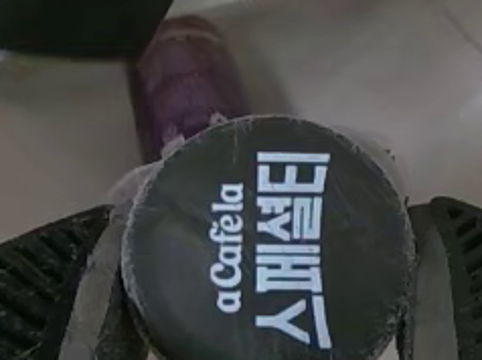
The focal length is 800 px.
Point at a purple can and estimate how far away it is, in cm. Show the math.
Location: (183, 83)
Endpoints: (133, 102), (232, 56)
Size in the image = √((232 − 133)² + (102 − 56)²) = 109 px
Real size ≈ 5.6 cm
Depth = focal length × real size / size in the image = 800 × 5.6 / 109 = 41.1 cm
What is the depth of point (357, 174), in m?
0.100
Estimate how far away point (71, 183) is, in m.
0.417
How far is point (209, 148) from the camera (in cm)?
10.0
